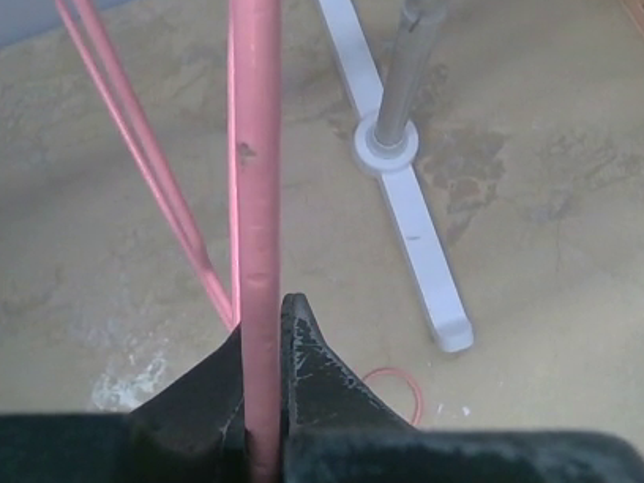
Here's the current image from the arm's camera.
1. What's the distance from my viewpoint to pixel (411, 362)?
20.9 in.
2. What's the camera depth reading for pixel (191, 318)?
21.0 in.
3. Is it more than 11 in from the camera to pixel (136, 26)?
Yes.
4. How far from pixel (191, 318) is pixel (411, 362)?
7.5 in.
5. What distance separates pixel (344, 303) from the camera?
21.2 in.
6. Camera-to-pixel (449, 308) range?
20.4 in.
7. How far into the scene is pixel (79, 144), counting from the camera?
21.9 in.
8. Say the depth of pixel (512, 164).
22.2 in.
